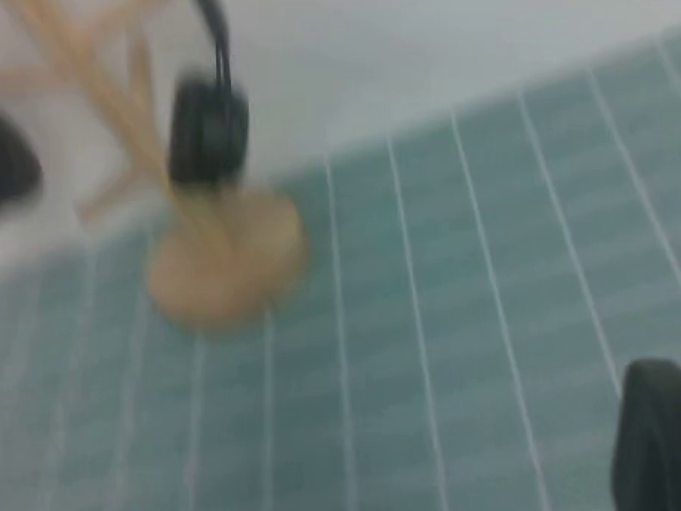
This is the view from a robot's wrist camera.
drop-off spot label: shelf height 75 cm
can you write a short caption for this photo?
a blurry, tilted view of a wooden stand with a dark object hanging from it, on a striped green cloth.

Kindly provide the distance between the stand at pixel (225,268) and the spot at (315,63). In cm, please. Leave out the unit.
14.4

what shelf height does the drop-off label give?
the label gives a shelf height of 75 cm.

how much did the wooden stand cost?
can't tell from a photo

Can you tell how far the stand at pixel (225,268) is from the camera? In cm, please. Leave out the unit.
45.6

Judging by depth only, is the spot at (416,221) nearer to the viewer than the spot at (315,63)? (yes/no)
Yes

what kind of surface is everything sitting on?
it's a muted green surface with thin white lines and faint stripes, like a tablecloth.

